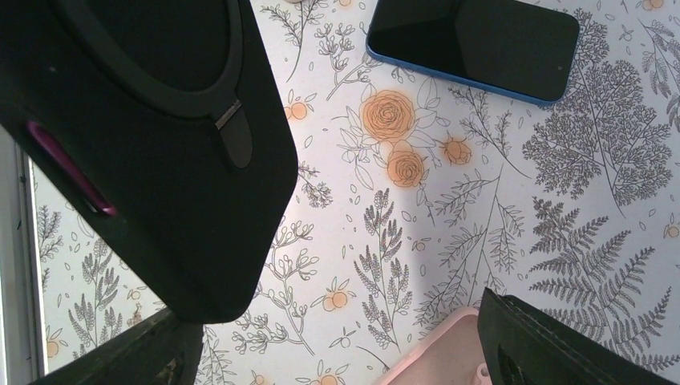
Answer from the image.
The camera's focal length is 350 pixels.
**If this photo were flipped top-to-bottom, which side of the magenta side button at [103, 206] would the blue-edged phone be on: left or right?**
right

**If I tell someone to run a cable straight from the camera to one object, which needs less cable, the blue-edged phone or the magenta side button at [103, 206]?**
the magenta side button

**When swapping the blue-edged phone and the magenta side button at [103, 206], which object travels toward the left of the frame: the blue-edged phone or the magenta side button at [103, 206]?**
the blue-edged phone

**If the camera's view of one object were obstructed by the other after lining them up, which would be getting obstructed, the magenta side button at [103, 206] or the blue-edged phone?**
the blue-edged phone

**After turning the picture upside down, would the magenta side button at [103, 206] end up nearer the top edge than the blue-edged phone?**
yes

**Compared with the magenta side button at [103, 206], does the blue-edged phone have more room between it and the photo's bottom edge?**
yes

